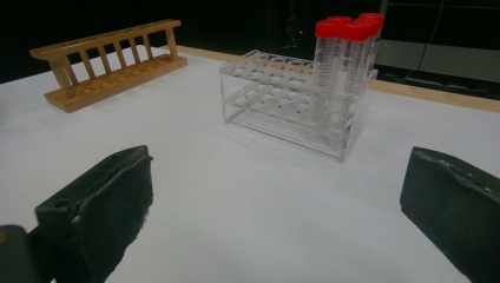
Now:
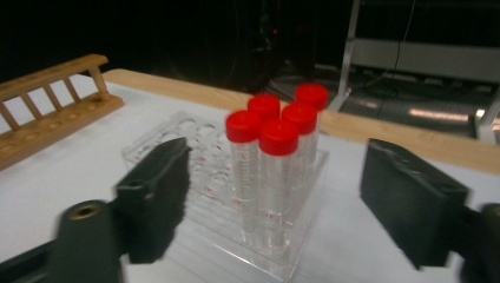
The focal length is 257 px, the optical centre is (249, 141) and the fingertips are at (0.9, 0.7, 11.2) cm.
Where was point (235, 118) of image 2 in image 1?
[322, 21]
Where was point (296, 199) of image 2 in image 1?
[359, 88]
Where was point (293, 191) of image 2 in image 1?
[358, 80]
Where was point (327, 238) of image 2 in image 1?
[369, 143]
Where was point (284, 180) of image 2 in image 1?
[355, 64]
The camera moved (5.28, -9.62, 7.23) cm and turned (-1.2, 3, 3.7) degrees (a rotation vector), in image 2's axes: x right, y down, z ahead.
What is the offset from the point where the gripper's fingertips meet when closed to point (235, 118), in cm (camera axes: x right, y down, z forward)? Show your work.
Same point in image 1: (322, 21)
Lens distortion: small
Corrected for the turn = (322, 21) rotated by (1.2, -3, -3.7) degrees = (300, 12)
Shift in y = 12 − 118 = -106 px
Pixels from centre = 12 − 141 = -129 px
Depth = (focal length × move down − pixels from centre × move ahead) / shift = (257 × (-9.62) − (-129) × 7.23) / (-106) = (-2472.34 − (-932.67)) / (-106) = -1539.67 / (-106) = 14.5 cm
Right of the camera = (x − centre x) × depth / focal length = (235 − 249) × 14.5 / 257 = -0.8 cm
Down from the camera = (y − centre y) × depth / focal length = (118 − 141) × 14.5 / 257 = -1.3 cm
From the fingertips = (right, down, depth) − fingertips = (-0.8, -1.3, 14.5) − (0.9, 0.7, 11.2) = (-1.7, -2.0, 3.3) cm
Between the fingers? no
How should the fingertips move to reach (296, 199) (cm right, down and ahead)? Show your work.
Same point in image 1: (359, 88)
Lens distortion: small
Corrected for the turn = (359, 88) rotated by (1.2, -3, -3.7) degrees = (340, 77)
Shift in y = 77 − 199 = -122 px
Pixels from centre = 77 − 141 = -64 px
Depth = (focal length × move down − pixels from centre × move ahead) / shift = (257 × (-9.62) − (-64) × 7.23) / (-122) = (-2472.34 − (-462.72)) / (-122) = -2009.62 / (-122) = 16.5 cm
Right of the camera = (x − centre x) × depth / focal length = (296 − 249) × 16.5 / 257 = 3.0 cm
Down from the camera = (y − centre y) × depth / focal length = (199 − 141) × 16.5 / 257 = 3.7 cm
From the fingertips = (right, down, depth) − fingertips = (3.0, 3.7, 16.5) − (0.9, 0.7, 11.2) = (2.1, 3.0, 5.3) cm
Between the fingers? no
